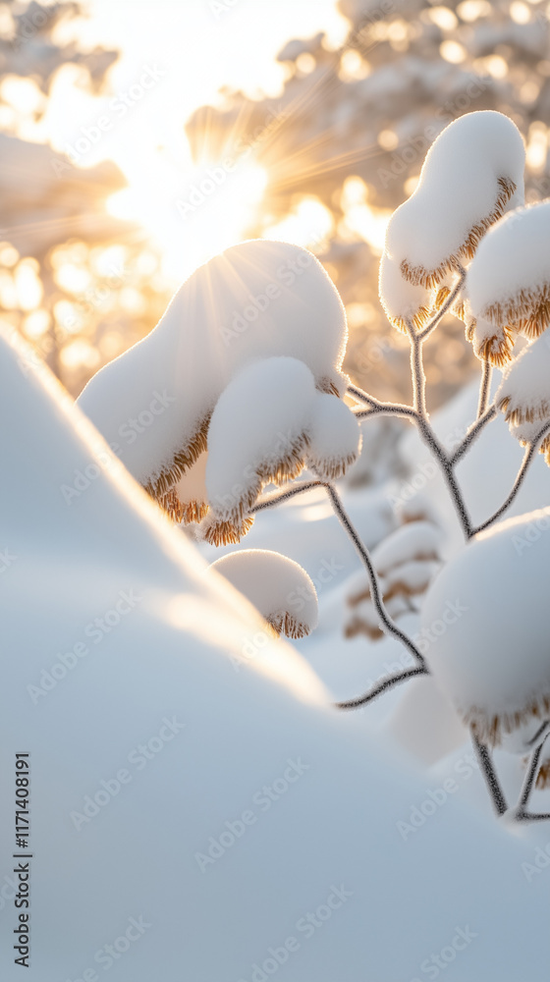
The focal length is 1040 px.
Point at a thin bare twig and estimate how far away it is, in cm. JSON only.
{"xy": [382, 687], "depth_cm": 44.8}
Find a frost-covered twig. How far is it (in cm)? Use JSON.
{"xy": [364, 559], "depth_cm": 46.9}
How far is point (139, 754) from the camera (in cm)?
31.2
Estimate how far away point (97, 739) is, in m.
0.312
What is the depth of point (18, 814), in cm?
30.4
